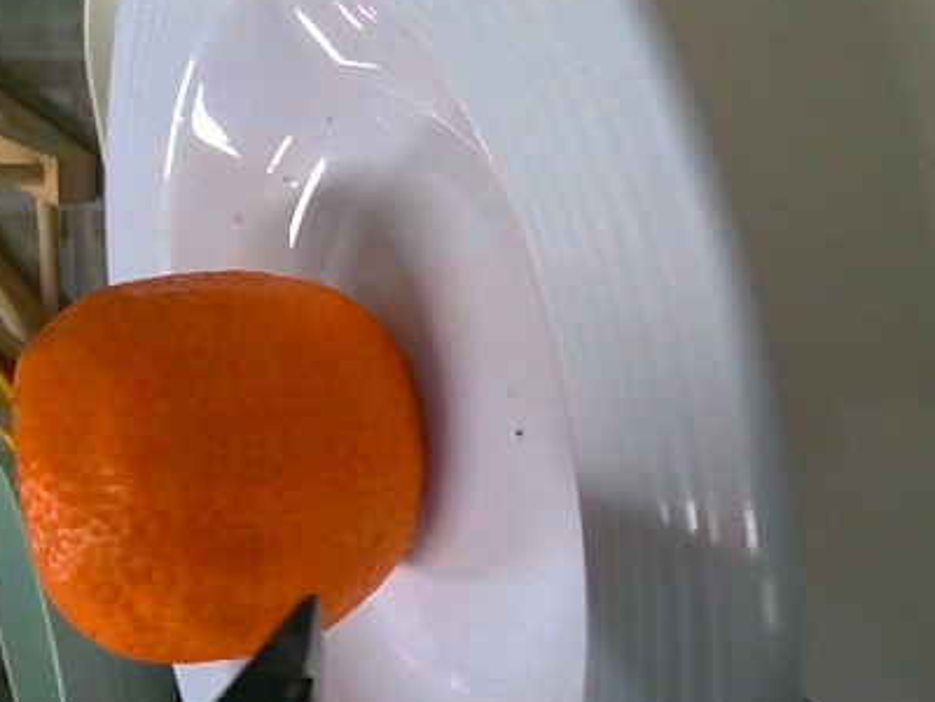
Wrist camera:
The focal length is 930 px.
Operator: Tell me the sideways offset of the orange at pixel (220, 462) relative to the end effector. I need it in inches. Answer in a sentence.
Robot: Seen from the wrist camera, the orange at pixel (220, 462) is offset from the fingertips by 1.3 inches to the left.
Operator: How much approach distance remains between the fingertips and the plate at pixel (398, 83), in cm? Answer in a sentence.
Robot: Depth-wise, along the approach, the plate at pixel (398, 83) lies in front of the fingers by 8.4 centimetres.
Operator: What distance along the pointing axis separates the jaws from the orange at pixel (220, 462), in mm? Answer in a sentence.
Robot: To be level with the orange at pixel (220, 462), the gripper must still advance 39 millimetres.
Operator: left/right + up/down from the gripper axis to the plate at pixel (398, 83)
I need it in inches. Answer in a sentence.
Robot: The in-plane displacement from the gripper axis to the plate at pixel (398, 83) amounts to 0.3 inches to the left and 1.5 inches up.
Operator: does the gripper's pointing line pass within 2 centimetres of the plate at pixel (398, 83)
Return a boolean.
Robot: False
